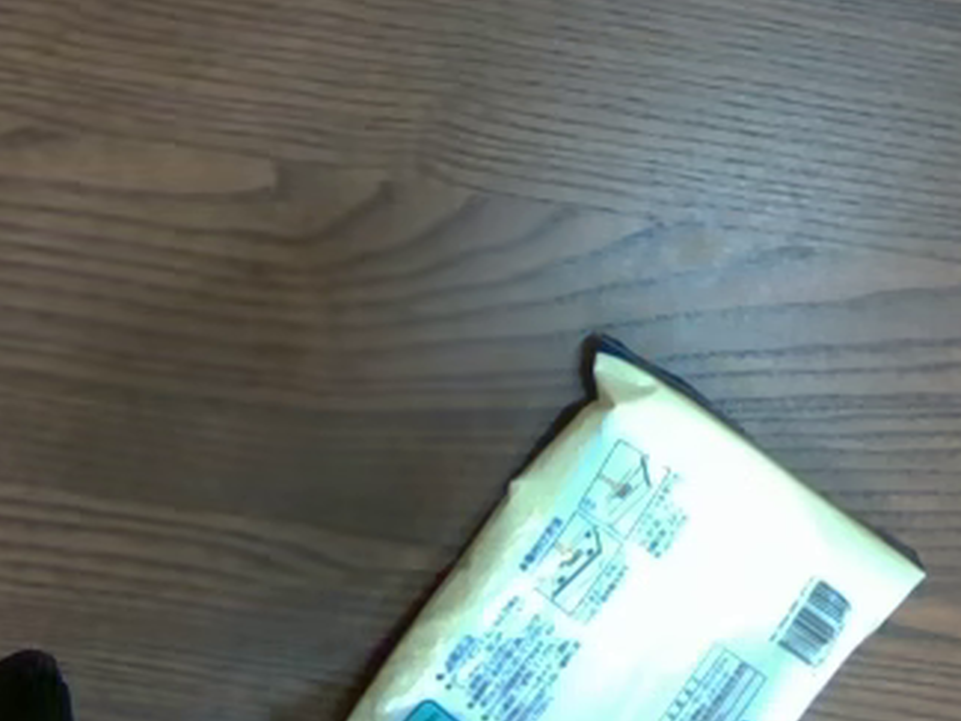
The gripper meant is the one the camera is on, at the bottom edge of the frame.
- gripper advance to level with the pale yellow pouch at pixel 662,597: 182 millimeters
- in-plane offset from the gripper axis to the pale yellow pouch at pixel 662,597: 35 millimeters to the right / 136 millimeters down
